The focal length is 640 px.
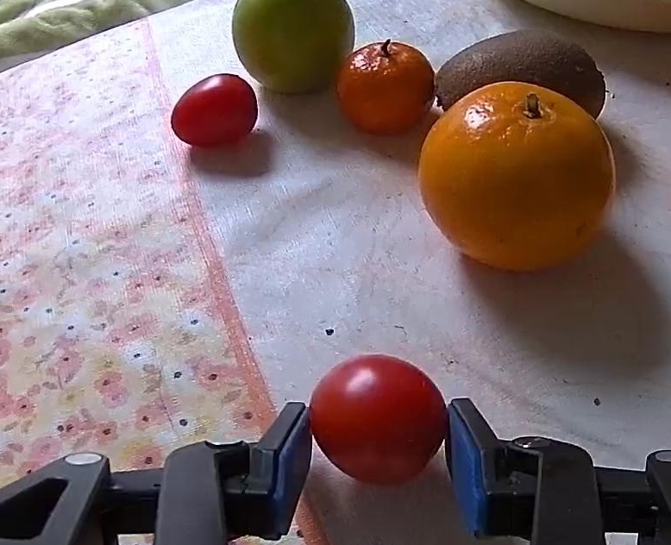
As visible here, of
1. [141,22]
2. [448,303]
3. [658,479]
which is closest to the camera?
[658,479]

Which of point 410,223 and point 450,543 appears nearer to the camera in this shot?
point 450,543

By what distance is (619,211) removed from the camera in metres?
0.21

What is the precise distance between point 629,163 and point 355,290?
119mm

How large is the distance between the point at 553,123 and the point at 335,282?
84 millimetres

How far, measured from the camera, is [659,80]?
10.28 inches

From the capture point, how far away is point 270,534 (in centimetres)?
10.3

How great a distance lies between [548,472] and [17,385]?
0.17m

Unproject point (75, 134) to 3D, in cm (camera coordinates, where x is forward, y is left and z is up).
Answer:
(27.7, 12.1, 6.4)

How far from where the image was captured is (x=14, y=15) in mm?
791

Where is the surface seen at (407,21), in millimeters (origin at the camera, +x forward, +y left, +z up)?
(308, -35, 128)

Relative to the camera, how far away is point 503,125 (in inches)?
6.86

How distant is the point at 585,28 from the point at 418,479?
0.805 ft

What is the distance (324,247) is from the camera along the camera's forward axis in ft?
0.71

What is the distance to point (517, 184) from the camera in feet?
0.56

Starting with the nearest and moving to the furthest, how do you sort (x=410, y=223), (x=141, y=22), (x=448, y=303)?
1. (x=448, y=303)
2. (x=410, y=223)
3. (x=141, y=22)

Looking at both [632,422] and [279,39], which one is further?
[279,39]

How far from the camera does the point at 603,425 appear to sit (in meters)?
0.16

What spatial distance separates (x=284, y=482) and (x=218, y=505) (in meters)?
0.03

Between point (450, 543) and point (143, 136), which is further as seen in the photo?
point (143, 136)

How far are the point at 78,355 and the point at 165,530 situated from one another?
0.439 feet

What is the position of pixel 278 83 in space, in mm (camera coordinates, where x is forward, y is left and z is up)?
(263, 25, 79)

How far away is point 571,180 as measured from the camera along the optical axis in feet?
0.56
